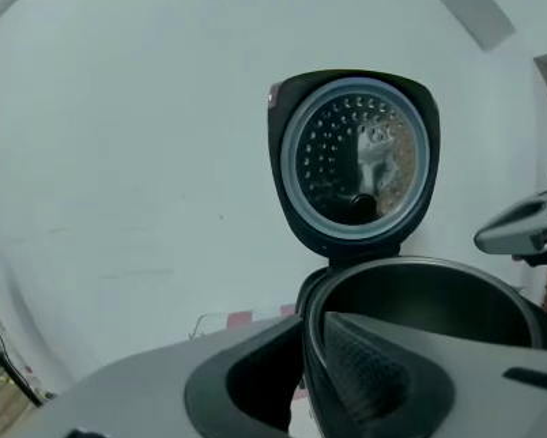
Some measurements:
Q: Camera distance of the point at column 148, row 230? No need to be exact.
A: Around 0.48 meters.
Q: Check if the point at column 184, row 91 is closer to camera than the point at column 376, row 189. Write 1 for yes and 0 for no.
A: 0
Q: How far does the camera sit from the point at column 414, row 211? No need to be exact.
A: Around 0.28 meters.
